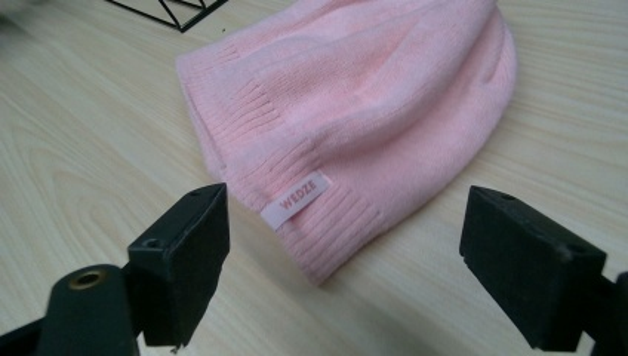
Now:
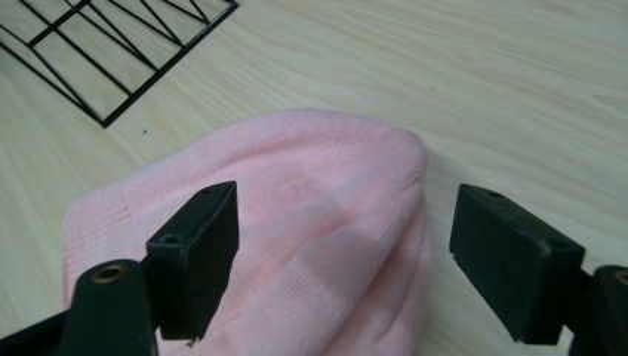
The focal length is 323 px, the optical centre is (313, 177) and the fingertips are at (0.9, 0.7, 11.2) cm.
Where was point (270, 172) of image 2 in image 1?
[369, 9]
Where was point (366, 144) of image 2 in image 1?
out of view
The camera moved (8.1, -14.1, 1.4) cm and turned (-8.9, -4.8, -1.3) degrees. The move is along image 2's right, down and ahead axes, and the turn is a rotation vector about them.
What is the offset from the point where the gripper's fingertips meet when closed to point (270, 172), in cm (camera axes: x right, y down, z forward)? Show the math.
In image 1: (369, 9)
Lens distortion: small
With the camera's turn undone = (369, 9) rotated by (8.9, 4.8, 1.3) degrees = (410, -63)
Parallax in y = -63 − 172 = -235 px
Pixels from centre = -63 − 177 = -240 px
Depth = (focal length × move down − pixels from centre × move ahead) ÷ parallax = (323 × (-14.1) − (-240) × 1.4) ÷ (-235) = (-4554.3 − (-336)) ÷ (-235) = -4218.3 ÷ (-235) = 18.0 cm
Right of the camera = (x − centre x) × depth ÷ focal length = (270 − 313) × 18.0 ÷ 323 = -2.4 cm
Down from the camera = (y − centre y) × depth ÷ focal length = (172 − 177) × 18.0 ÷ 323 = -0.3 cm
Offset = (right, down, depth) − fingertips = (-2.4, -0.3, 18.0) − (0.9, 0.7, 11.2) = (-3.3, -1.0, 6.8) cm
Between the fingers? no
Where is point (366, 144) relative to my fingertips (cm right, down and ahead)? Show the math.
In image 1: out of view, so can't triangulate
Depth by eye ≈ 16.0 cm
Right of the camera = (x − centre x) × depth ÷ focal length = (366 − 313) × 16.0 ÷ 323 = 2.6 cm
Down from the camera = (y − centre y) × depth ÷ focal length = (144 − 177) × 16.0 ÷ 323 = -1.6 cm
Offset = (right, down, depth) − fingertips = (2.6, -1.6, 16.0) − (0.9, 0.7, 11.2) = (1.7, -2.3, 4.8) cm
Between the fingers? no
